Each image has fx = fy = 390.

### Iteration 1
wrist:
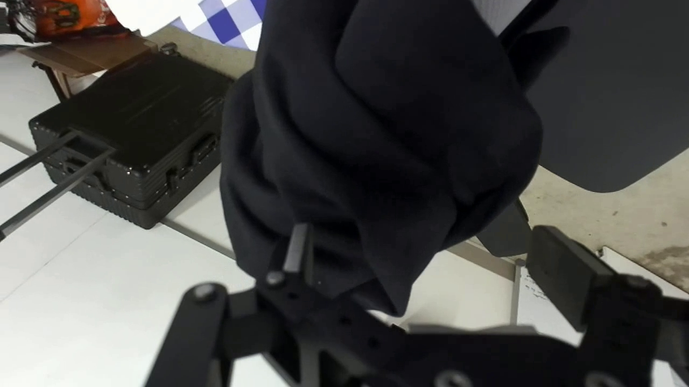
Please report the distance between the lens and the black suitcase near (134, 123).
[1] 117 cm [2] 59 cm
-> [1] 117 cm
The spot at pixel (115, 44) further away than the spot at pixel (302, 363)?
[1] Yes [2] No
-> [1] Yes

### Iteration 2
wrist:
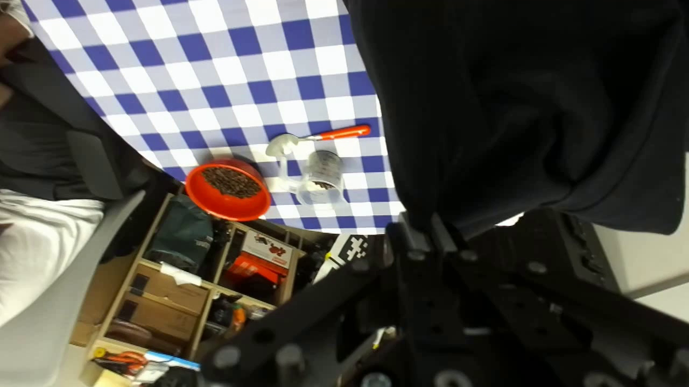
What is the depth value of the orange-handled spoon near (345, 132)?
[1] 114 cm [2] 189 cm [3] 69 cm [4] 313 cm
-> [3] 69 cm
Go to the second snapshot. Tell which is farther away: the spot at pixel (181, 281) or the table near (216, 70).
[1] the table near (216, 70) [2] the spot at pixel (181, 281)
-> [2] the spot at pixel (181, 281)
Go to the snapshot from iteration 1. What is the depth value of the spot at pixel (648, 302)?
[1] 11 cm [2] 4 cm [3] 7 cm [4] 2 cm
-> [1] 11 cm
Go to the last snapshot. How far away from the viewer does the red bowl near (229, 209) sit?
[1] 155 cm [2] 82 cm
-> [2] 82 cm
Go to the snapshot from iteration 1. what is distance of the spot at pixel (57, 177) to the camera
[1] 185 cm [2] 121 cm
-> [2] 121 cm
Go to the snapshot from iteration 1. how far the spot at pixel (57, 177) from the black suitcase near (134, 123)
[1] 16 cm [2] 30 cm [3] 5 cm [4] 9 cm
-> [2] 30 cm
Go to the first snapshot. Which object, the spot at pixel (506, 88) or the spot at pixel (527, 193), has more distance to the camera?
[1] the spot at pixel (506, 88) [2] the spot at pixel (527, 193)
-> [2] the spot at pixel (527, 193)
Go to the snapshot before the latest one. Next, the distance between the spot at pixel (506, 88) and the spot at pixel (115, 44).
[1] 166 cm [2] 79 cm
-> [1] 166 cm
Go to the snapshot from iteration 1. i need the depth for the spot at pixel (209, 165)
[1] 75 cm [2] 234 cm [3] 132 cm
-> [3] 132 cm
